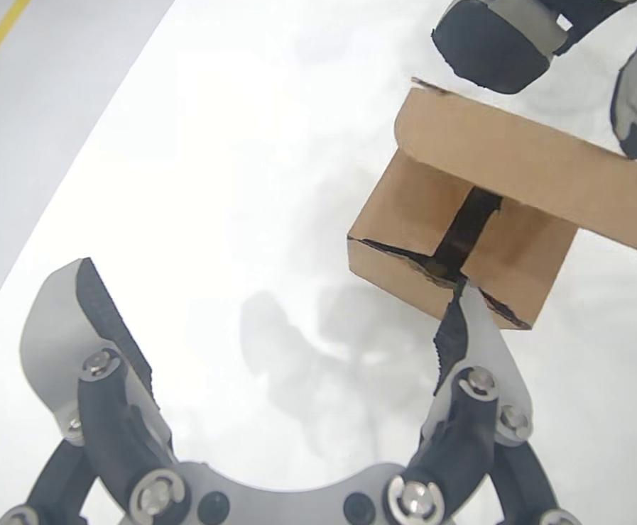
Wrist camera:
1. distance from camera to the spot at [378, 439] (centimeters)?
Roughly 21.4 centimeters.
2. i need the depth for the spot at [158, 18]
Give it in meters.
Roughly 1.085 meters.
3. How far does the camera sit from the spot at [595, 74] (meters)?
Roughly 0.240 meters.
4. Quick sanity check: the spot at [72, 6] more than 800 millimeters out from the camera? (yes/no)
Yes.
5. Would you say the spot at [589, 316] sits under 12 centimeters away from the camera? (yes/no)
No.
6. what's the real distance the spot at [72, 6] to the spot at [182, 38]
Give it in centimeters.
Roughly 142.3 centimeters.
